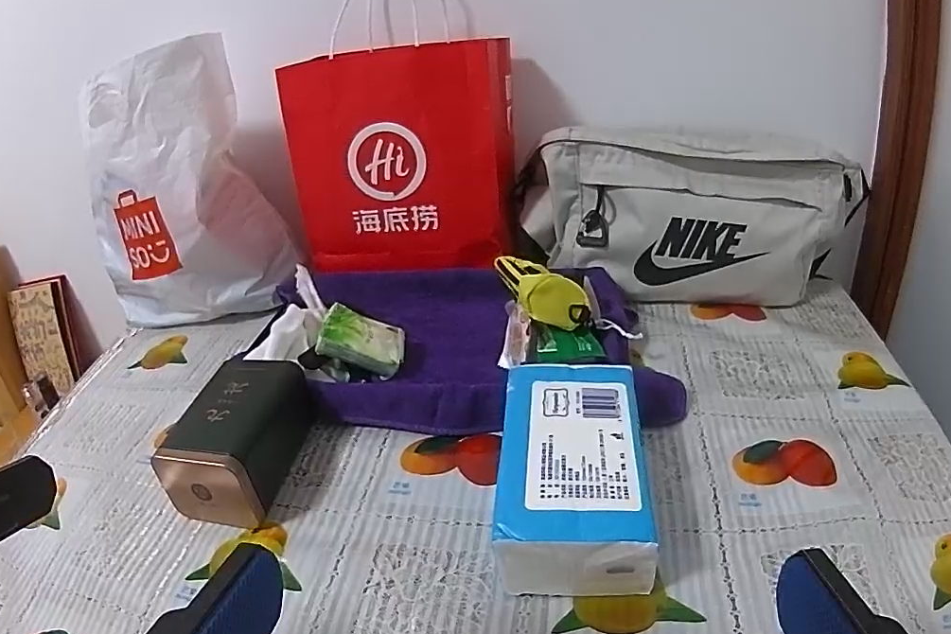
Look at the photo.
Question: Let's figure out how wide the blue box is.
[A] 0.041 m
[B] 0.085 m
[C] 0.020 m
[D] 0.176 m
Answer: B

